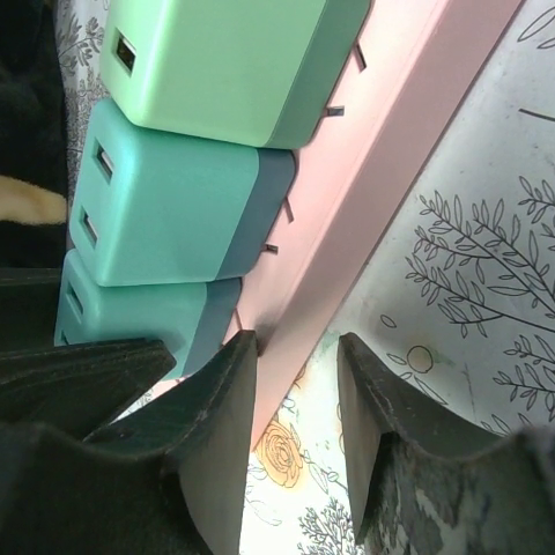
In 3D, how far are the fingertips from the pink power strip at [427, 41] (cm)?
8.7
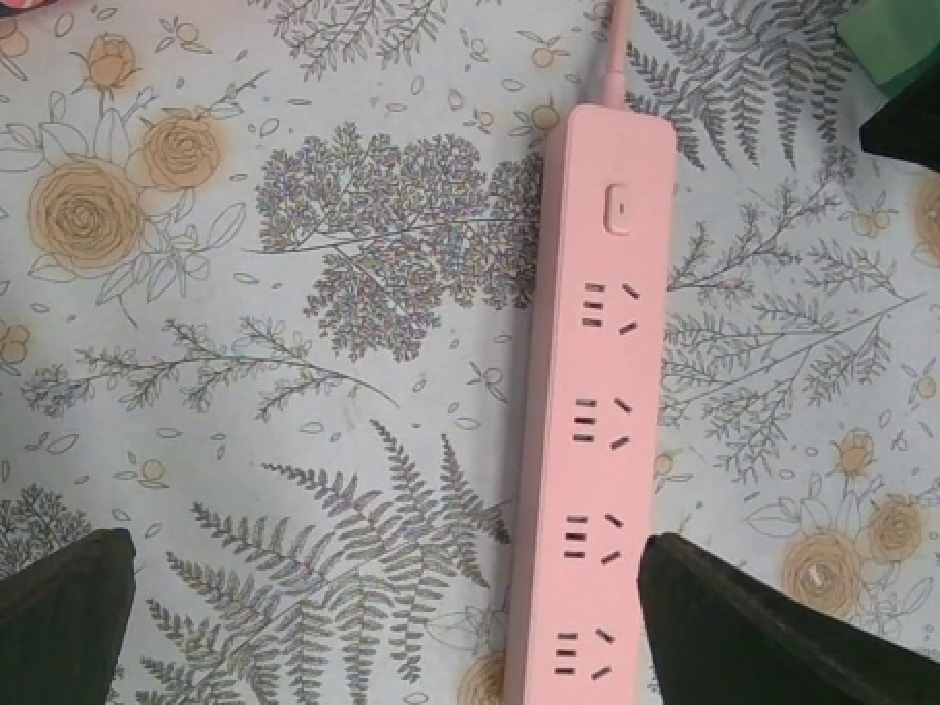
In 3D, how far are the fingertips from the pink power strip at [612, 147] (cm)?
22.9
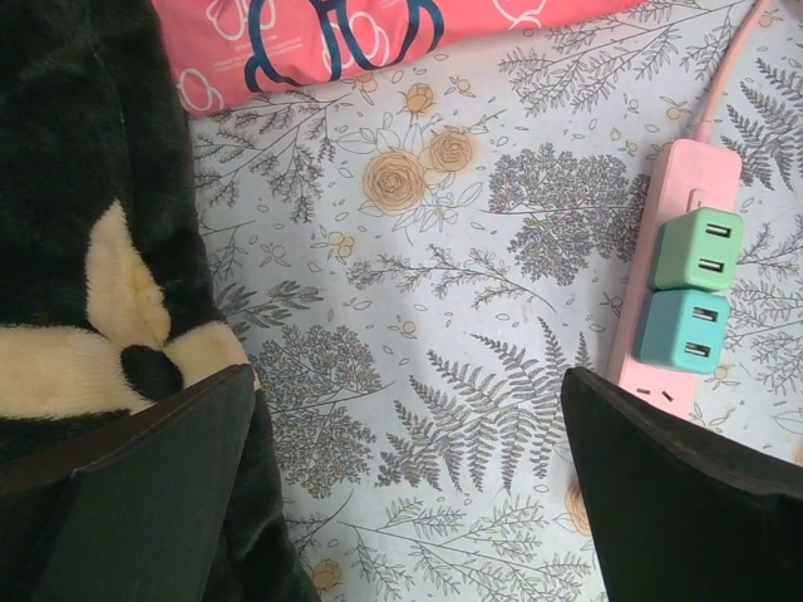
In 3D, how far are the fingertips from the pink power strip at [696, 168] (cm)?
25.7
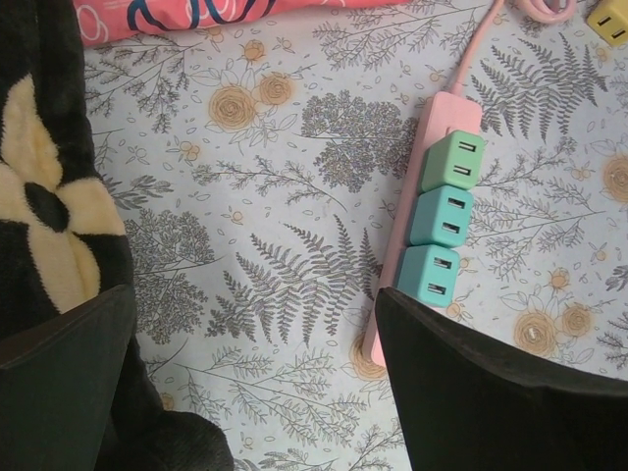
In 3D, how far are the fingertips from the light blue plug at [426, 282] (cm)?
17.3
